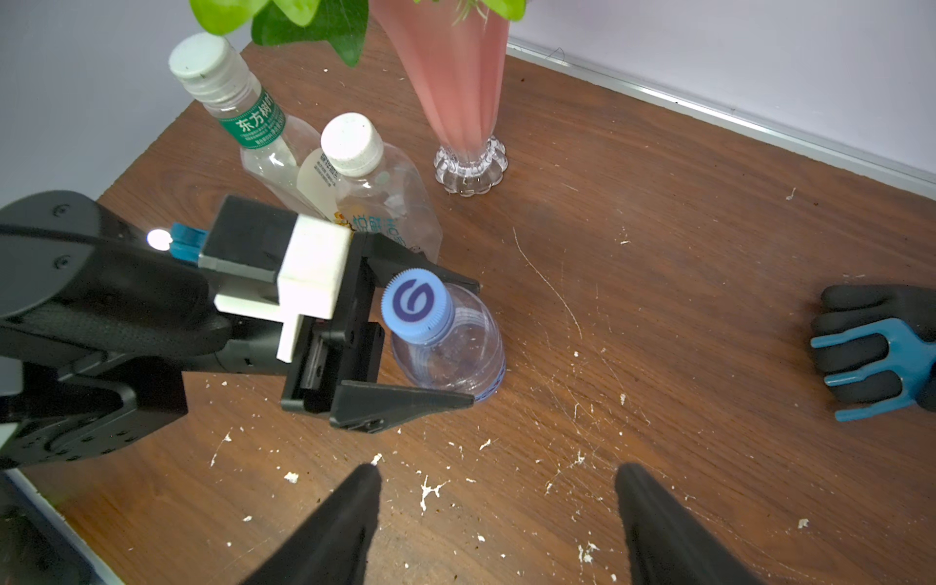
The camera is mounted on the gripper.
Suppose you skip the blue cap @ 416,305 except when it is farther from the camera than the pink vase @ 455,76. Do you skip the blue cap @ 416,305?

Yes.

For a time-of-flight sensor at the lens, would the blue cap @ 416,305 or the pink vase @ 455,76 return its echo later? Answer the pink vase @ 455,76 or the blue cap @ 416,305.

The pink vase.

